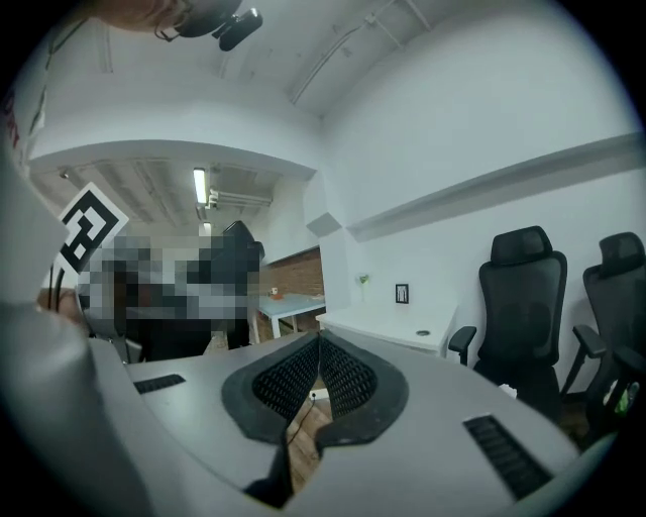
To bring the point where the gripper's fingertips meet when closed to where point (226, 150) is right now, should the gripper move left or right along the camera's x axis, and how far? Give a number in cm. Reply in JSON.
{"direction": "left", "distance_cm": 79.1}

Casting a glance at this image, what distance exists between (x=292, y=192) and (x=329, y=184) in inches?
47.30

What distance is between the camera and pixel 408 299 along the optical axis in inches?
41.27

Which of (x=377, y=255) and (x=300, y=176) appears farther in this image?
(x=300, y=176)

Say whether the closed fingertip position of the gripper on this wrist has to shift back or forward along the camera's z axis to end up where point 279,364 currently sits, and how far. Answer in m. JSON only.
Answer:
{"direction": "back", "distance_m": 0.039}

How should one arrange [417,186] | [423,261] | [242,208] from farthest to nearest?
[242,208] → [423,261] → [417,186]

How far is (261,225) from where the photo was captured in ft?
12.03

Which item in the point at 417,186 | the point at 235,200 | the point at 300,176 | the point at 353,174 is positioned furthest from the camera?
the point at 235,200

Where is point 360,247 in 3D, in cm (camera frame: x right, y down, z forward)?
(36.2, -7.6, 144.4)

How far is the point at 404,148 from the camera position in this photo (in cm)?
87.6

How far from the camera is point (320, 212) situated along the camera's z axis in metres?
1.40

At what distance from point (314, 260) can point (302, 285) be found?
521mm

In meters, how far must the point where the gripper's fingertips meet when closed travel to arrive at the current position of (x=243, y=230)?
0.13

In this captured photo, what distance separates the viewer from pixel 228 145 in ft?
3.12

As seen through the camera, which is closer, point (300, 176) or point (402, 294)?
point (402, 294)

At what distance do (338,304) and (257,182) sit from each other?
9.287 ft

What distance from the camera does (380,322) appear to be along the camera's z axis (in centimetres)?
77.7

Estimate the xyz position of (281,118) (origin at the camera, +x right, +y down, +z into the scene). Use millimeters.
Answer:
(-449, -1462, 1270)

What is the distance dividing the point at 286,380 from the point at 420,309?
1078 mm

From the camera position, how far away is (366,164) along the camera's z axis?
3.753 ft

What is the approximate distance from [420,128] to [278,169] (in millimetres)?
1254

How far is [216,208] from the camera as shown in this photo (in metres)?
3.15

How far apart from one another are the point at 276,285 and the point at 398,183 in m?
2.99

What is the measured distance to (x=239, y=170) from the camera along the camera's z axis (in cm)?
234.8

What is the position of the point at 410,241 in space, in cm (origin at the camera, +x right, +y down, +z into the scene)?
(65.9, -10.6, 106.2)

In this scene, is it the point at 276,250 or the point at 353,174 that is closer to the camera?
the point at 353,174

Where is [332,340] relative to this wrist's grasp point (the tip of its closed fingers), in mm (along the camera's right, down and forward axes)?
(13, 3, -15)
